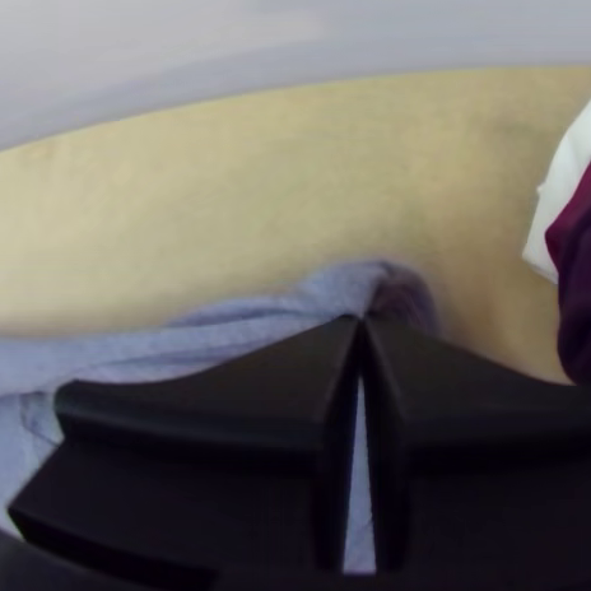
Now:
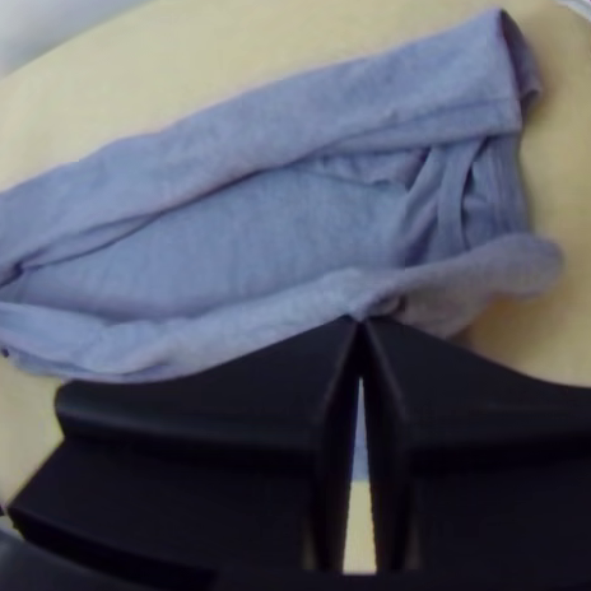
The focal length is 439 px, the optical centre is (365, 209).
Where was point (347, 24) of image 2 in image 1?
[183, 293]
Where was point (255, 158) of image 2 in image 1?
hidden
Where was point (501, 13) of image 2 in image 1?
hidden
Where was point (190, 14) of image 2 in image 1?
[4, 204]
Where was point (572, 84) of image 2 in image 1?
hidden
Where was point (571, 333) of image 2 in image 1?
out of view
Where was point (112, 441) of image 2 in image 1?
on the gripper
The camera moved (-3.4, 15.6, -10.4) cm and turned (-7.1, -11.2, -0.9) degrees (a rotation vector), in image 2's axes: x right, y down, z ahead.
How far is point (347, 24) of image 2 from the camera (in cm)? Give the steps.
Same point in image 1: (183, 293)
Lens distortion: too large to triangulate
Depth ~ 31.6 cm
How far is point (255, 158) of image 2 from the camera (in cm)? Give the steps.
Same point in image 1: hidden, so can't triangulate
Depth ~ 28.7 cm
